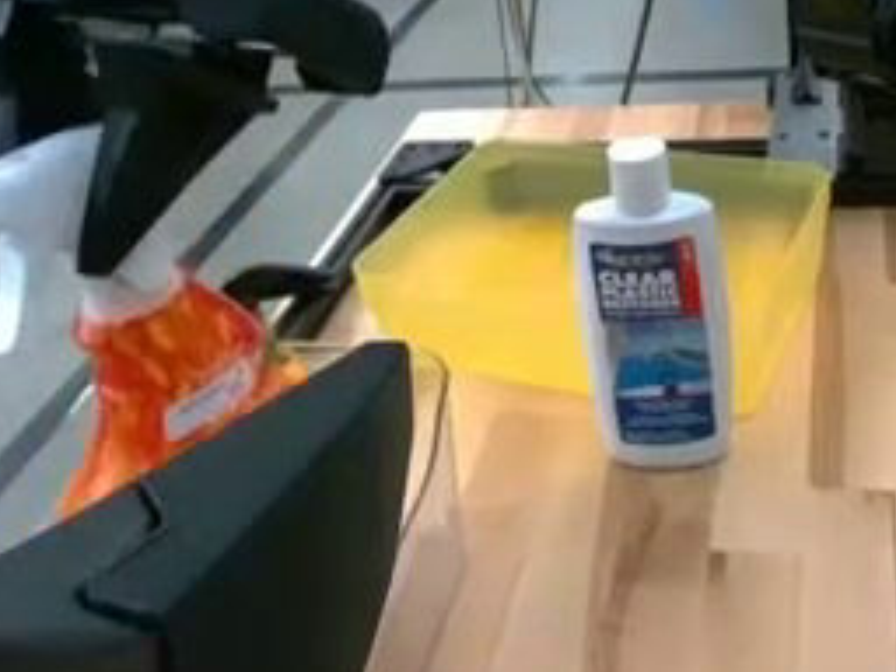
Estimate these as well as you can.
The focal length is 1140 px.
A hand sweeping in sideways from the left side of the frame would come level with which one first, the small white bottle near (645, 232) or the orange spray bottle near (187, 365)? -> the orange spray bottle
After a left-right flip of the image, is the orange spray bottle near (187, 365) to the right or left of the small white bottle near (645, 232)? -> right
